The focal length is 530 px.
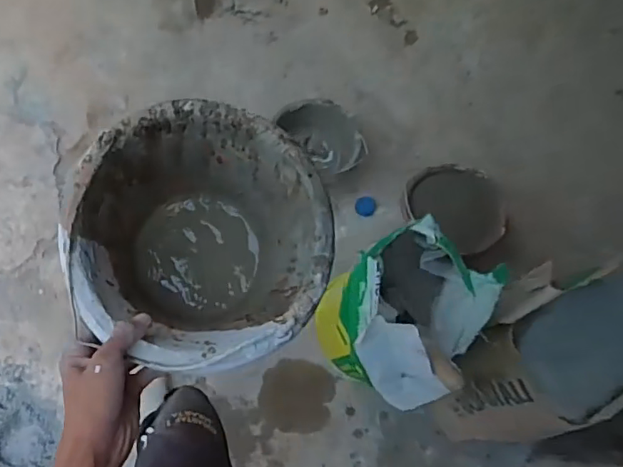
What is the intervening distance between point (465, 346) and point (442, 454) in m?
0.489

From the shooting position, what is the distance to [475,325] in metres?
1.025

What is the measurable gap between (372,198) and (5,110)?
113.4 cm

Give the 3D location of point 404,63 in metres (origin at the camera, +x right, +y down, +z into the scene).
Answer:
(0.270, -0.543, 1.846)

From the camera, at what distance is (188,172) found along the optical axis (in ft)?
1.933

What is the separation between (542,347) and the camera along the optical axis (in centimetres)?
108.5

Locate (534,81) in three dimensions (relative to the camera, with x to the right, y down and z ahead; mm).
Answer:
(618, -439, 1761)

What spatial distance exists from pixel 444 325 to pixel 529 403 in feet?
0.696

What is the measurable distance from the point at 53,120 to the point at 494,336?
4.235ft

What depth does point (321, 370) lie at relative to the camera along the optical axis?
1396 mm

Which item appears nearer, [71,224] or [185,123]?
[71,224]

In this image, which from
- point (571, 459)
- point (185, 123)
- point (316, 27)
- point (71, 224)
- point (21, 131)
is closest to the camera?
point (71, 224)

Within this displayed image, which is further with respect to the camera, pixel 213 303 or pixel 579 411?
pixel 579 411

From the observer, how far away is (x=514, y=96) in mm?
1799

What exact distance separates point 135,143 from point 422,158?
1.177m

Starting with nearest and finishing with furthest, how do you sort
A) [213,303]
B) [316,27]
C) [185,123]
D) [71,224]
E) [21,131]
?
[71,224] → [185,123] → [213,303] → [21,131] → [316,27]

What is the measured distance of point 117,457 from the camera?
407 mm

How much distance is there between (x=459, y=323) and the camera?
1044mm

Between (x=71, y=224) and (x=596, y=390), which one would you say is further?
(x=596, y=390)

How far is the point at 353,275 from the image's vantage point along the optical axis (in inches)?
41.47

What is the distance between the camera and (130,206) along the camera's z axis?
574mm

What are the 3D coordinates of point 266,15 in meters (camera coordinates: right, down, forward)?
(-0.165, -0.708, 1.764)

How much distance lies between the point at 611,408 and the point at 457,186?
2.114ft
